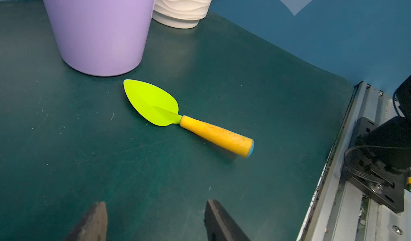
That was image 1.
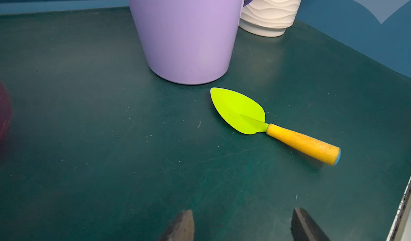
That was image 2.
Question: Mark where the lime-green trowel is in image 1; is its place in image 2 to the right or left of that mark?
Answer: right

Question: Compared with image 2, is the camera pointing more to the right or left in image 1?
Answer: right

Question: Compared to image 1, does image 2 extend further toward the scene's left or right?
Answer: left

